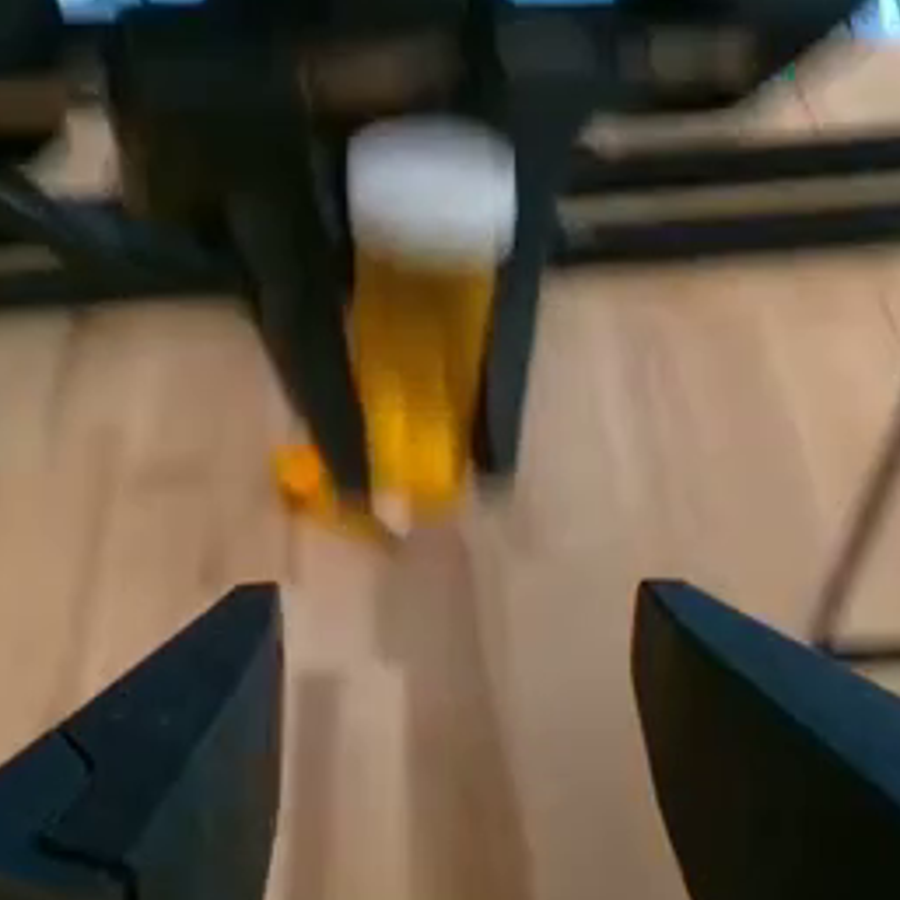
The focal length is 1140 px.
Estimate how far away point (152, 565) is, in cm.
49.8
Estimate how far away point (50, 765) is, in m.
0.068
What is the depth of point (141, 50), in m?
0.175
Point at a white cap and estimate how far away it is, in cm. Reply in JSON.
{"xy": [428, 162], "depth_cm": 17.7}
